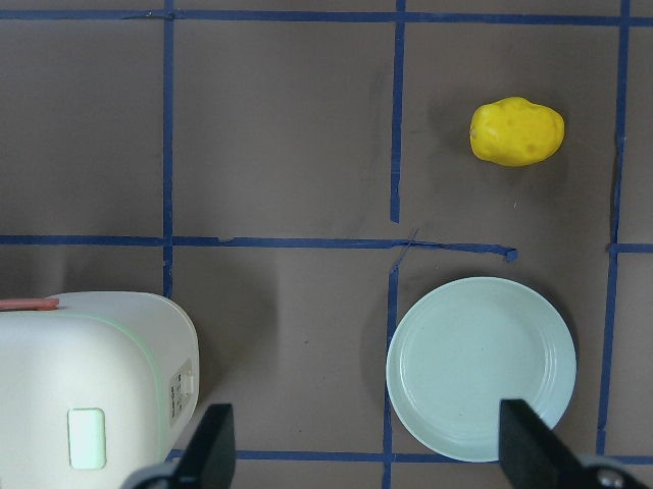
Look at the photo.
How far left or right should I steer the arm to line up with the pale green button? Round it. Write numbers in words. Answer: Left eighteen centimetres.
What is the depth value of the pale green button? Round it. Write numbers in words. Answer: Thirty-three centimetres.
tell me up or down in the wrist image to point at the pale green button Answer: Down.
